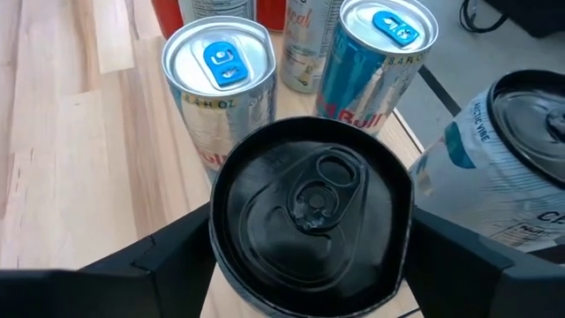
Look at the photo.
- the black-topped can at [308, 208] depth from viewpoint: 8.1 centimetres
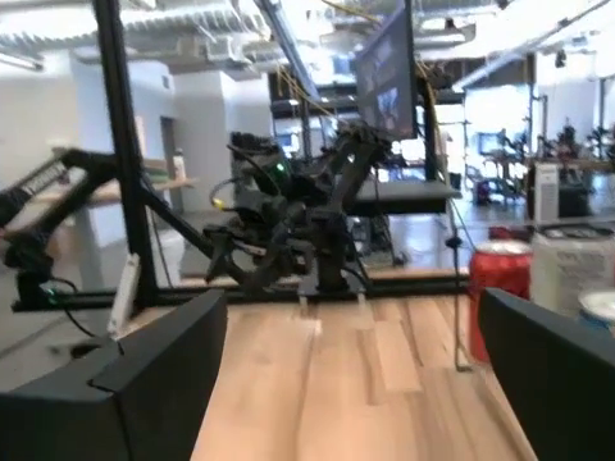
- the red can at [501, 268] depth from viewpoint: 39.4 centimetres
